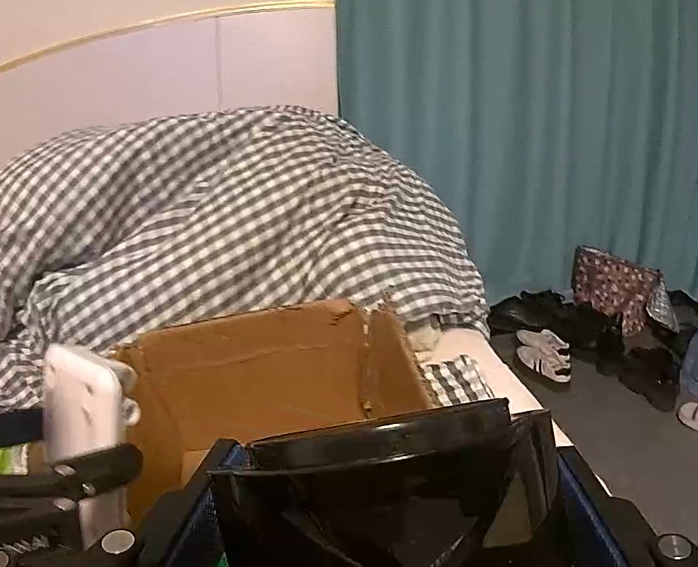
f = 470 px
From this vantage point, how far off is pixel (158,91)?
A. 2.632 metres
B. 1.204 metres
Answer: B
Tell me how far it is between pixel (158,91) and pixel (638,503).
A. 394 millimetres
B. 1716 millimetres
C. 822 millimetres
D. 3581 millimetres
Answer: B
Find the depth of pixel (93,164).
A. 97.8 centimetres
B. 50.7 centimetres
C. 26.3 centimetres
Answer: B
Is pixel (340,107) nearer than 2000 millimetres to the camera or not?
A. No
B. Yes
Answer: B
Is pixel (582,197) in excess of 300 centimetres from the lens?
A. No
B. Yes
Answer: A
